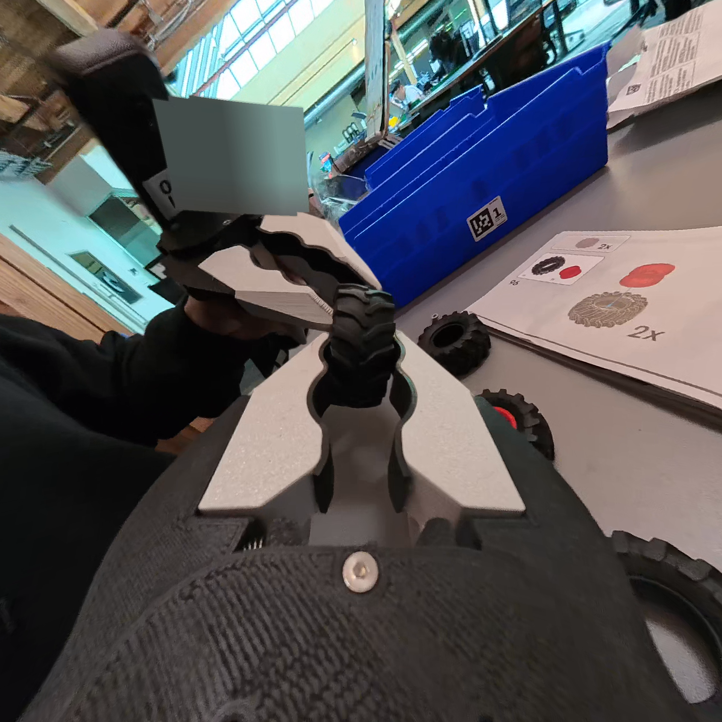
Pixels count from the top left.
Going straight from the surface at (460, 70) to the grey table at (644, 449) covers 364.7 centimeters.
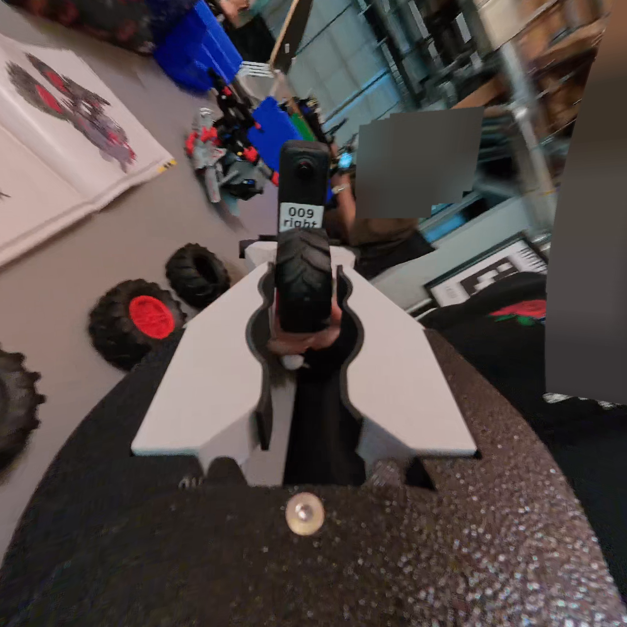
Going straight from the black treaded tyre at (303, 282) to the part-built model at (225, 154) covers 32.6 centimeters.
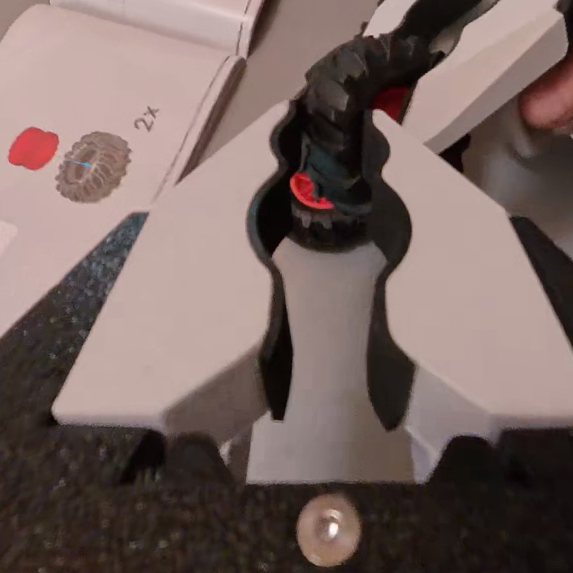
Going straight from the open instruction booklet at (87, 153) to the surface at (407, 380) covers 24.3 centimeters.
